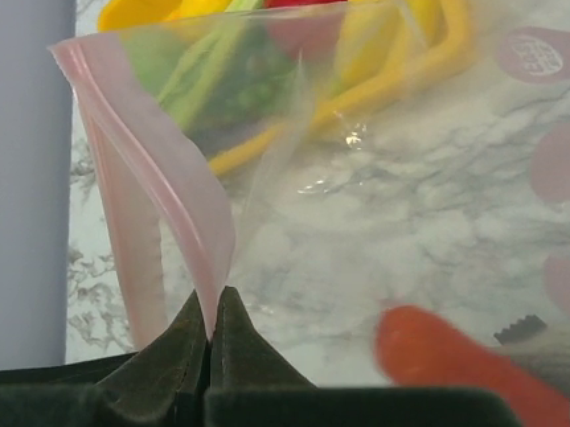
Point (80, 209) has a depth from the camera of 706 millimeters.
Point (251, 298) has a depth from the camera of 503 millimeters.
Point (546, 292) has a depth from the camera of 350 millimeters.
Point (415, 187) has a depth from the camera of 410 millimeters.
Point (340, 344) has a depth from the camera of 441 millimeters.
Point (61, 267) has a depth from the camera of 765 millimeters.
